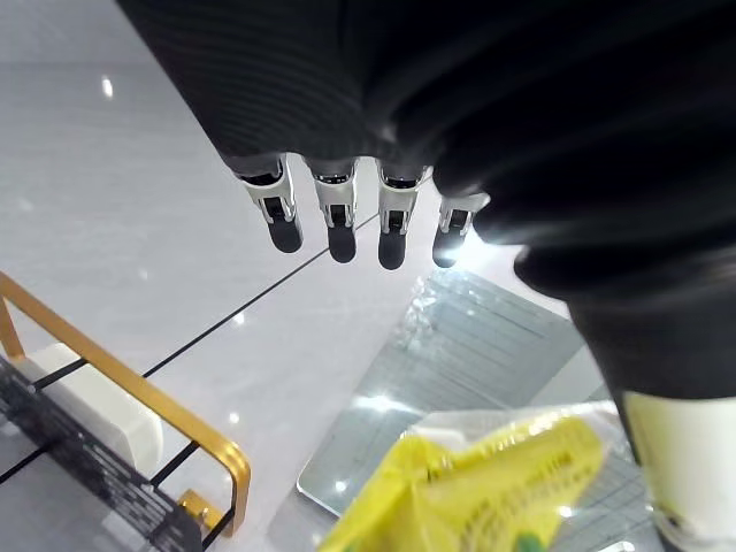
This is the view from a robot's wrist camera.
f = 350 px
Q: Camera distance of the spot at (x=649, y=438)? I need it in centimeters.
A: 8.7
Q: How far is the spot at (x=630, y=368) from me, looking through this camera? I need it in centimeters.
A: 8.0
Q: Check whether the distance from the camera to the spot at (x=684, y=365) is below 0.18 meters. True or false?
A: true
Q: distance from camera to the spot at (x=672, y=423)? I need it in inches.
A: 3.2
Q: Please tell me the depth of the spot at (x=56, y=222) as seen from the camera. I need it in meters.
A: 0.544
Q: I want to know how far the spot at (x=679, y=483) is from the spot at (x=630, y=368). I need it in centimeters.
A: 3.5
